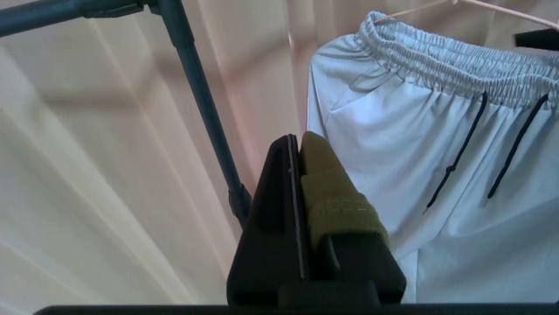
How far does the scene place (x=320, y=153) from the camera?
0.352 ft

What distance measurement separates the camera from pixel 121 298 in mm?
772

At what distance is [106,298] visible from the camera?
74.6 centimetres

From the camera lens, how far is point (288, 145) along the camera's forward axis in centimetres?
10.9
